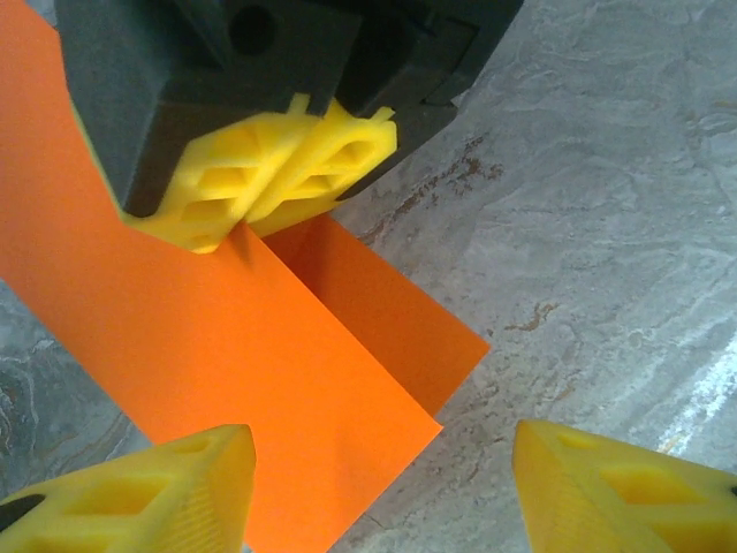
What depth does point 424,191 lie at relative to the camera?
0.141 m

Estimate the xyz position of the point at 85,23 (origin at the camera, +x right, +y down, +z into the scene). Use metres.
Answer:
(-0.045, -0.039, 0.069)

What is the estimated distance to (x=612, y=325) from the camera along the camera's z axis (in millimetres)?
125

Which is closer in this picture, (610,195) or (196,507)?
(196,507)

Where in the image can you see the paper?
[230, 334]

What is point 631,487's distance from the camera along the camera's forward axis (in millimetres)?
71

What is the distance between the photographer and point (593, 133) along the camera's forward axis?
0.428 ft

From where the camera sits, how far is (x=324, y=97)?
0.068 meters

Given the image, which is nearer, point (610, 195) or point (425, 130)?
point (425, 130)

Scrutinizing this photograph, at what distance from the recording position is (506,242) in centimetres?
13.4

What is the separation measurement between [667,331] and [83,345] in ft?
0.594

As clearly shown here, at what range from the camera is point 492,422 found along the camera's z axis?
0.430 ft

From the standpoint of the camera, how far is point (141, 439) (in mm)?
159

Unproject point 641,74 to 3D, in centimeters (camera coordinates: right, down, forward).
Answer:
(7.7, -5.8, 12.8)

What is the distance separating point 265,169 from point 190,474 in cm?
5.1

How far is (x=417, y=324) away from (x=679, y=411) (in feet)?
0.243

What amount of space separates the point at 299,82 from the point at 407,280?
83 mm

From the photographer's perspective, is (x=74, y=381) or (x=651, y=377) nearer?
(x=651, y=377)
